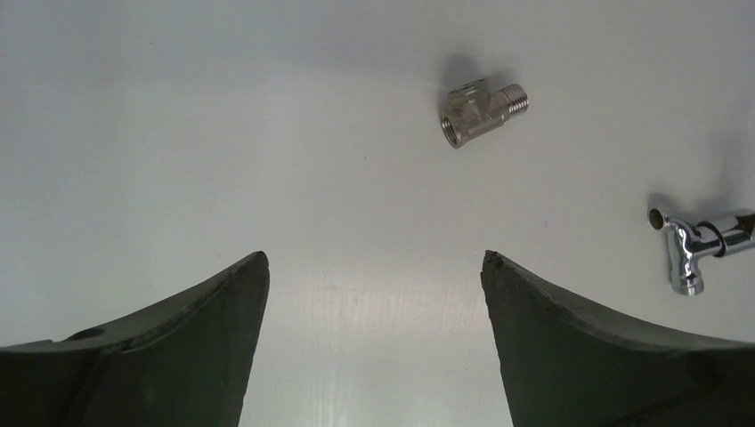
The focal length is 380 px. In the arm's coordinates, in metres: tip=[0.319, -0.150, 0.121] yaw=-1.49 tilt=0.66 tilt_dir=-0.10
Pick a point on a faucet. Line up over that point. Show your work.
Faucet: pixel (719, 237)
Going straight down, the gripper lands at: (355, 202)
Error right in the image ~ 0.261 m
Error up in the image ~ -0.029 m
Image right, in the arm's axes = (cos(yaw), sin(yaw)) = (cos(-1.49), sin(-1.49)) = (0.081, -0.997)
Image up, in the arm's axes = (-sin(yaw), cos(yaw)) = (0.997, 0.081)
Move = error right * image right + error up * image up = 0.261 * (0.081, -0.997) + (-0.029) * (0.997, 0.081) = (-0.008, -0.263) m
New position = tip + move = (0.319, -0.150) + (-0.008, -0.263) = (0.311, -0.413) m
Distance to move = sqrt((-0.008)**2 + (-0.263)**2) = 0.263 m
Lined up before the move (within 0.02 m)? 0.263 >= 0.02, so no
